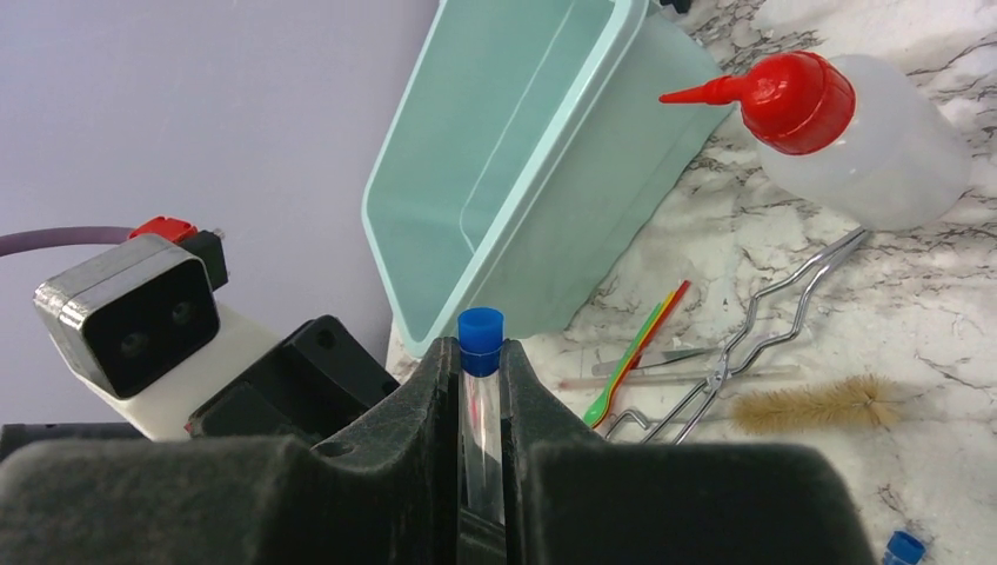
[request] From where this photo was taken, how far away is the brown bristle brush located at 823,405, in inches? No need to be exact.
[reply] 11 inches.
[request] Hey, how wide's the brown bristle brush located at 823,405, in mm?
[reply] Somewhere near 25 millimetres.
